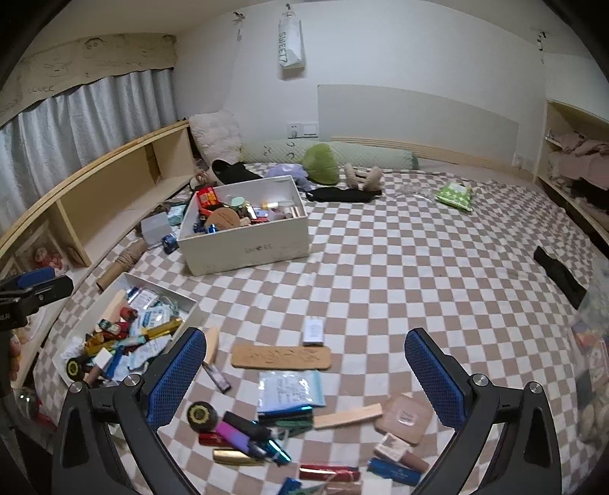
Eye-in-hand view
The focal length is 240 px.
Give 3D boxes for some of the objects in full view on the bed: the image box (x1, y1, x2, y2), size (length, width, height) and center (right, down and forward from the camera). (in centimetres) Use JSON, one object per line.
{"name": "wooden board", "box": [313, 403, 383, 430], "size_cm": [9.4, 2.0, 2.6], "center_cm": [6.0, 23.6, 26.0]}

